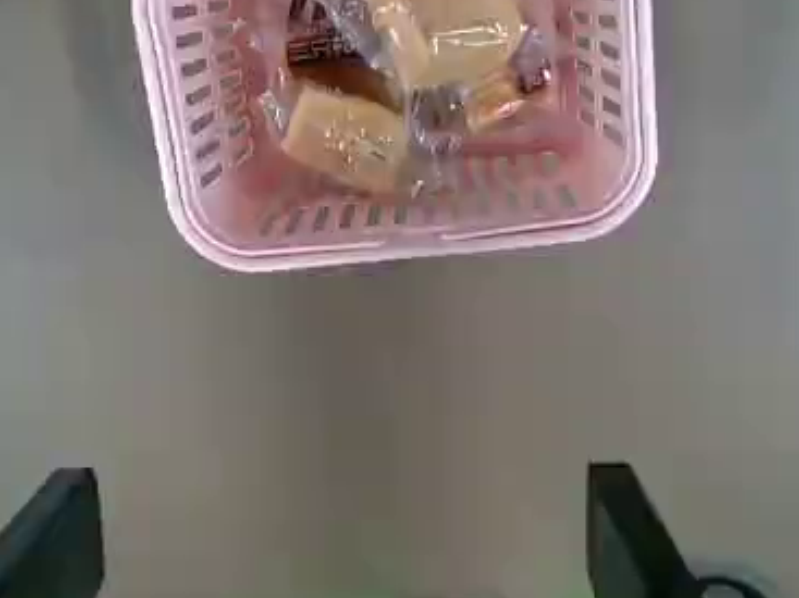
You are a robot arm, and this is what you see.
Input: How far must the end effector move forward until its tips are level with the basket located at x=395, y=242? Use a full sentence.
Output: The forward offset of the basket located at x=395, y=242 from the gripper's fingertips along the tool axis is 32.2 cm.
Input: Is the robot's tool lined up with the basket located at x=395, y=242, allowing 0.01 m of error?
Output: Nope
